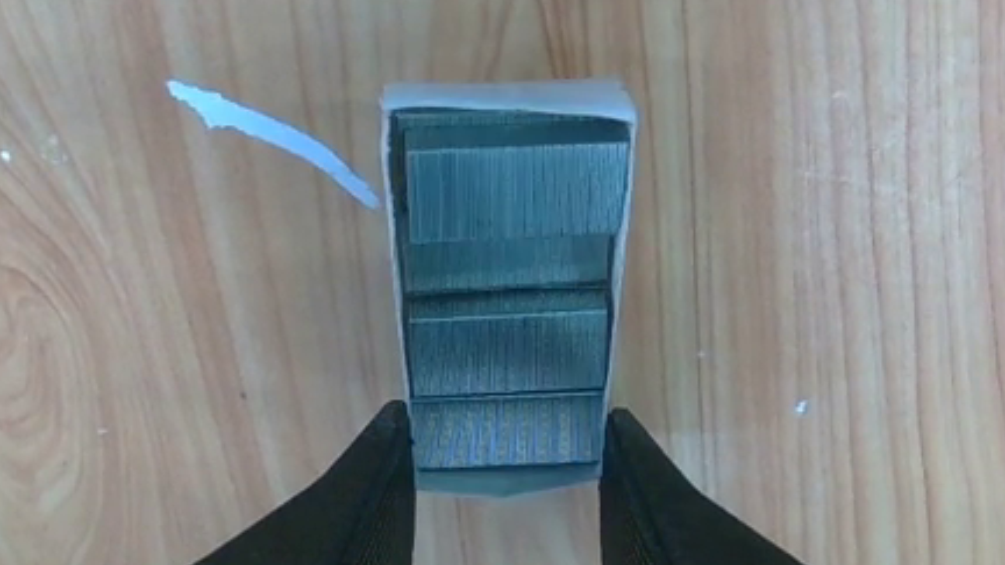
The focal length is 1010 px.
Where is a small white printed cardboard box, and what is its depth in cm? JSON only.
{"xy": [505, 154], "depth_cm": 11.4}
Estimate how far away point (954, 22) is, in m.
0.125
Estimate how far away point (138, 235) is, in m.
0.153
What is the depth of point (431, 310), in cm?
12.5
